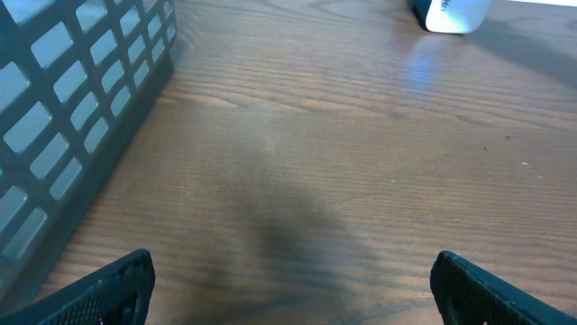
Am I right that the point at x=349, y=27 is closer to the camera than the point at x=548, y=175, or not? No
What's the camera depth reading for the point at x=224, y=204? 231mm
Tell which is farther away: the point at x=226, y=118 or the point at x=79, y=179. The point at x=226, y=118
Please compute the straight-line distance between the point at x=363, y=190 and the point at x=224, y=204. 117mm
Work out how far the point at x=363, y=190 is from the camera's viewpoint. 251mm
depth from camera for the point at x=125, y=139 246mm
